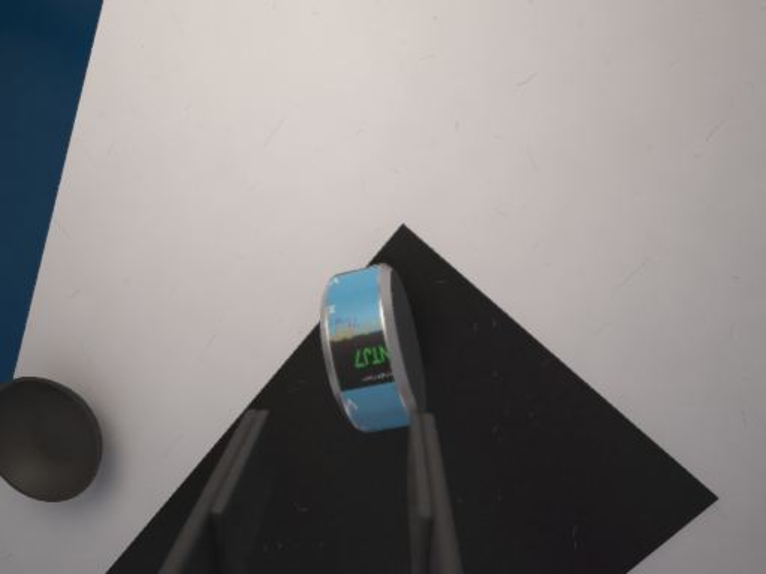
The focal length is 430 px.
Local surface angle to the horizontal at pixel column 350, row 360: 9°
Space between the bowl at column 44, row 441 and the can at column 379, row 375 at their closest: 18.8 cm
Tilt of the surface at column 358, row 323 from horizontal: 30°
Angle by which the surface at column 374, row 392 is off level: 14°
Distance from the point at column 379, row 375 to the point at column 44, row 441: 28.8 cm
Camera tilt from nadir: 11°
